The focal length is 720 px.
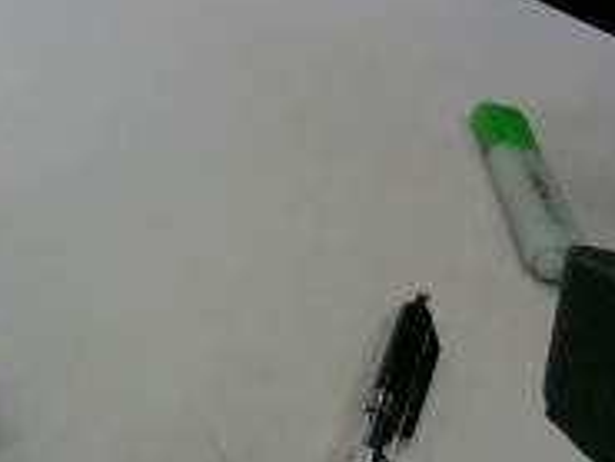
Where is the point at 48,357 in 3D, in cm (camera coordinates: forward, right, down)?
(19.4, -7.3, 3.6)

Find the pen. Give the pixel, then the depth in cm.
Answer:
[387,430], 20.4 cm

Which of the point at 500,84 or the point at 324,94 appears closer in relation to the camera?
the point at 324,94

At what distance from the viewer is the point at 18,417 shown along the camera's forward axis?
177mm

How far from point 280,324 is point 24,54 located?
182 mm

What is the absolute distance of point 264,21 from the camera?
41.7cm

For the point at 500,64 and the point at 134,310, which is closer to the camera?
the point at 134,310

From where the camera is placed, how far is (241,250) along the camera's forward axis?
0.838ft

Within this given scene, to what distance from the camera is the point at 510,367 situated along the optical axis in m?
0.25

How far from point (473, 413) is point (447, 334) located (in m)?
0.03

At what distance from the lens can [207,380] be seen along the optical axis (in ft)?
0.68

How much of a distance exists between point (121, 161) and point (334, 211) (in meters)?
0.09

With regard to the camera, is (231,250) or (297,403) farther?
(231,250)

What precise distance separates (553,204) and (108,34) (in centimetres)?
22.1

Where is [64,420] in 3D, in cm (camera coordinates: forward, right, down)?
(18.1, -6.3, 5.0)

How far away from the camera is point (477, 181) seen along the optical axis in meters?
0.34

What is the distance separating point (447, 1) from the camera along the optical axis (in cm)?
52.7

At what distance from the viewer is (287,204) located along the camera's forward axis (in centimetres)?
28.7
